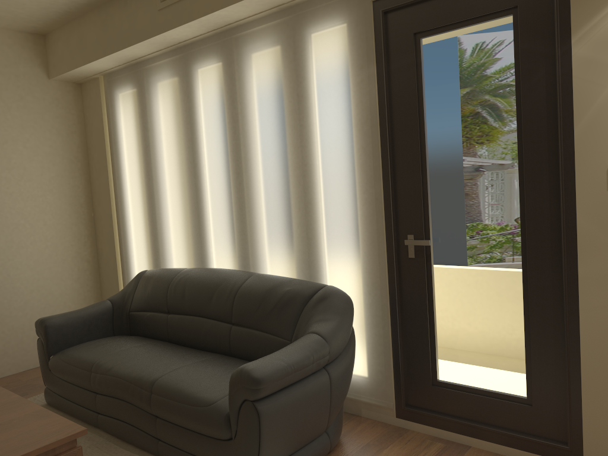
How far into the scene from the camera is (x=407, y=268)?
301 centimetres

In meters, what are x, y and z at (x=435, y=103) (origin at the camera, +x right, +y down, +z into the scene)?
(0.71, -0.67, 2.84)

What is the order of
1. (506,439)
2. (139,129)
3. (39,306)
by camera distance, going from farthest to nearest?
(39,306) → (139,129) → (506,439)

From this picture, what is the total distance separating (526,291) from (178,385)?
186 centimetres

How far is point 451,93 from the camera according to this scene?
9.10 ft

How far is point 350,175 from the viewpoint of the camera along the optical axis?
3.15 m

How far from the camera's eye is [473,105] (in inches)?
106

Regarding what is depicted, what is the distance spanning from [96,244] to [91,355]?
6.57 ft

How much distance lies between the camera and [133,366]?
10.3 feet

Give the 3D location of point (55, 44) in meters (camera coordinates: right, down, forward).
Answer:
(-2.22, -1.64, 4.71)

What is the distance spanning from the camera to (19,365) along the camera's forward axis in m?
4.65

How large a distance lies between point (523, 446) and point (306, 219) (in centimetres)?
176

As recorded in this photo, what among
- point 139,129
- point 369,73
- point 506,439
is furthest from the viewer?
point 139,129

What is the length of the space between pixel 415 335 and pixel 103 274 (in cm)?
338

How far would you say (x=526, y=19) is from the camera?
2467 millimetres

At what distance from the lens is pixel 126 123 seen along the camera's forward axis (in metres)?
4.61

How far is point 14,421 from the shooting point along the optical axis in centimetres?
240

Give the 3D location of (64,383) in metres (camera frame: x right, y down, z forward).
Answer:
(-1.64, 1.06, 3.60)

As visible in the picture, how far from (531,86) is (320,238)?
1.49 metres

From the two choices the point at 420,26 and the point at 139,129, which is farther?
the point at 139,129

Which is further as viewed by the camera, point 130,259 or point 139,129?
point 130,259

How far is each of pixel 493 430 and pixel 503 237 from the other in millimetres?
1011
